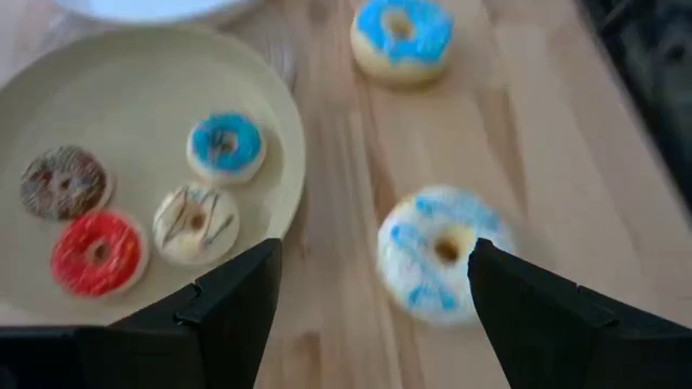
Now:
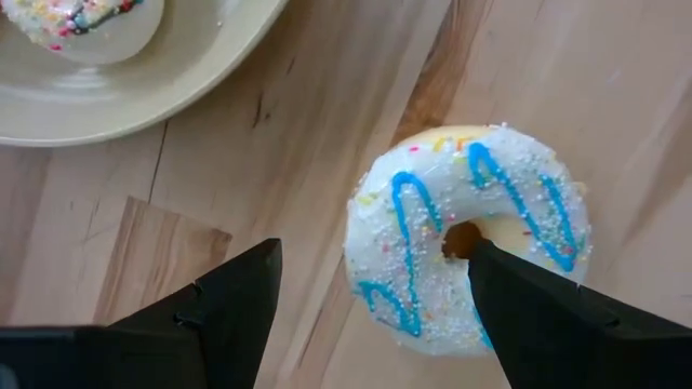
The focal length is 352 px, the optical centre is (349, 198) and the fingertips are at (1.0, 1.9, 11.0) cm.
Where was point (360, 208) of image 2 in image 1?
[384, 257]
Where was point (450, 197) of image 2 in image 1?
[421, 227]
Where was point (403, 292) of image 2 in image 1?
[432, 285]
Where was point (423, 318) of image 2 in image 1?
[451, 293]
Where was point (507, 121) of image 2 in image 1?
[425, 185]
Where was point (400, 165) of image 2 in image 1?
[390, 225]
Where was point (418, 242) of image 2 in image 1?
[421, 257]
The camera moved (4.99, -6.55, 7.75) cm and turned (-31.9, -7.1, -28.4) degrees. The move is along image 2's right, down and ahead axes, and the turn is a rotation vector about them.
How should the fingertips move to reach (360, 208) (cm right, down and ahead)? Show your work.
In image 1: (384, 257)
Lens distortion: small
Corrected for the turn = (384, 257) rotated by (31.9, 7.1, 28.4) degrees = (447, 83)
Parallax in y = 83 - 208 = -125 px
Pixels from centre = 83 - 198 = -115 px
Depth = (focal length × move down - pixels from centre × move ahead) / parallax = (352 × (-6.55) - (-115) × 7.75) / (-125) = (-2305.6 - (-891.25)) / (-125) = -1414.35 / (-125) = 11.3 cm
Right of the camera = (x - centre x) × depth / focal length = (360 - 349) × 11.3 / 352 = 0.4 cm
Down from the camera = (y - centre y) × depth / focal length = (208 - 198) × 11.3 / 352 = 0.3 cm
From the fingertips = (right, down, depth) - fingertips = (0.4, 0.3, 11.3) - (1.0, 1.9, 11.0) = (-0.6, -1.6, 0.3) cm
Between the fingers? maybe
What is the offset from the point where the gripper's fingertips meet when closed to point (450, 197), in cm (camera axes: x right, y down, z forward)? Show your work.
In image 1: (421, 227)
Lens distortion: small
Corrected for the turn = (421, 227) rotated by (31.9, 7.1, 28.4) degrees = (502, 73)
Parallax in y = 73 - 197 = -124 px
Pixels from centre = 73 - 198 = -125 px
Depth = (focal length × move down - pixels from centre × move ahead) / parallax = (352 × (-6.55) - (-125) × 7.75) / (-124) = (-2305.6 - (-968.75)) / (-124) = -1336.85 / (-124) = 10.8 cm
Right of the camera = (x - centre x) × depth / focal length = (450 - 349) × 10.8 / 352 = 3.1 cm
Down from the camera = (y - centre y) × depth / focal length = (197 - 198) × 10.8 / 352 = 0.0 cm
From the fingertips = (right, down, depth) - fingertips = (3.1, 0.0, 10.8) - (1.0, 1.9, 11.0) = (2.1, -1.9, -0.2) cm
Between the fingers? no
